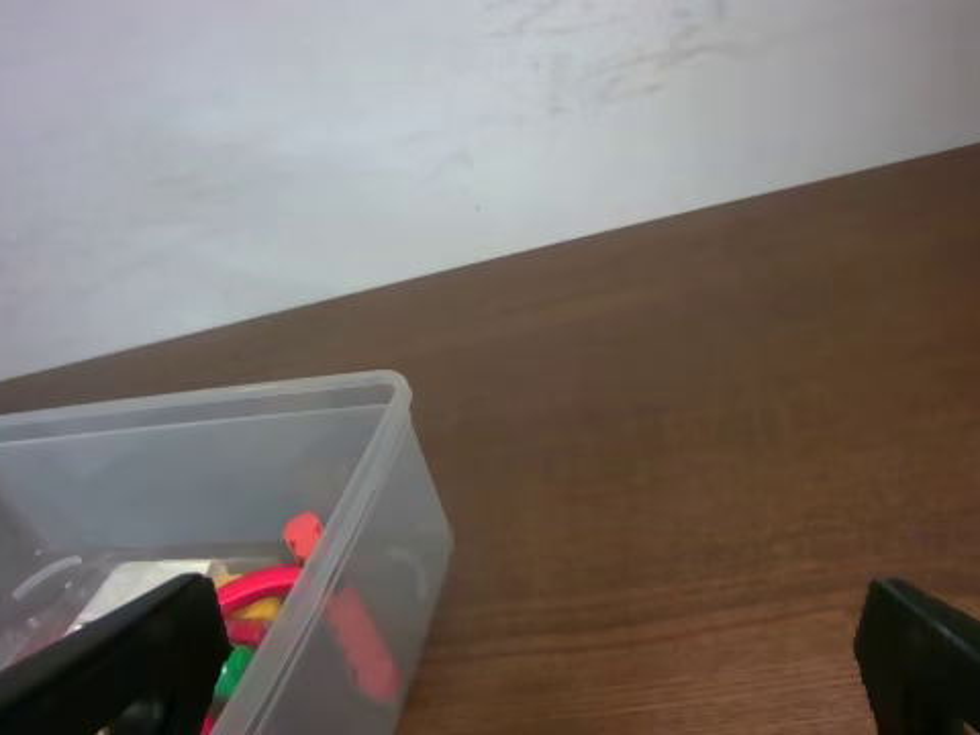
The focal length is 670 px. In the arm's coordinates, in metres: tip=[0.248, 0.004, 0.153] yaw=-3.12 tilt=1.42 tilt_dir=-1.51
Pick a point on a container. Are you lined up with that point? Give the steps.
Container: at (41, 497)
Going straight down, the gripper lands: below the picture
Offset right in the picture ≈ -0.333 m
Offset up in the picture ≈ 0.217 m
Picture right, in the arm's axes = (cos(yaw), sin(yaw)) = (cos(-3.12), sin(-3.12)) = (-1.000, -0.022)
Picture up, in the arm's axes = (-sin(yaw), cos(yaw)) = (0.022, -1.000)
Move = offset right × picture right + offset up × picture up = -0.333 × (-1.000, -0.022) + 0.217 × (0.022, -1.000) = (0.338, -0.210) m
New position = tip + move = (0.248, 0.004) + (0.338, -0.210) = (0.586, -0.206) m
Length of the move = √(0.338² + (-0.210)²) = 0.398 m
Lined up (within 0.02 m)? 0.398 ≥ 0.02, so no
